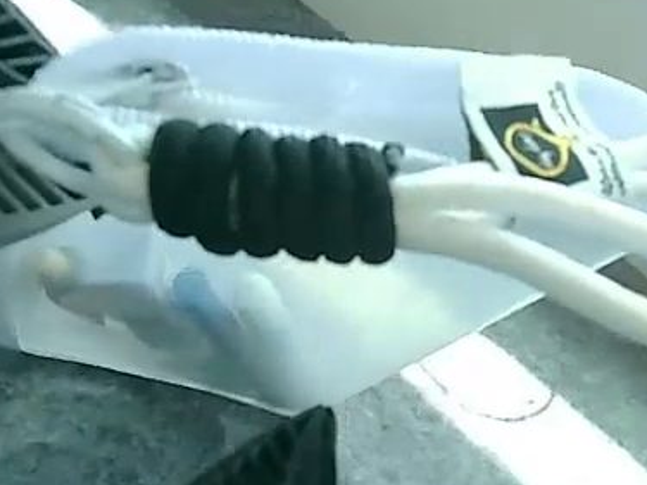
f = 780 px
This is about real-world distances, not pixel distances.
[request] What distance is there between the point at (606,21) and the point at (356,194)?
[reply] around 15.5 inches
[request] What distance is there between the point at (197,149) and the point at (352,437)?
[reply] around 8.9 inches
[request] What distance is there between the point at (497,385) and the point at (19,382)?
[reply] around 8.5 inches
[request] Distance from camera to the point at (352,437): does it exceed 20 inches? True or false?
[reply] false
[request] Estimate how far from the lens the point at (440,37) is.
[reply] around 20.1 inches
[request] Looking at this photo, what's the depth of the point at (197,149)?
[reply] around 4.6 inches
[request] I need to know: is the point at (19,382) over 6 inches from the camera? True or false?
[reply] true
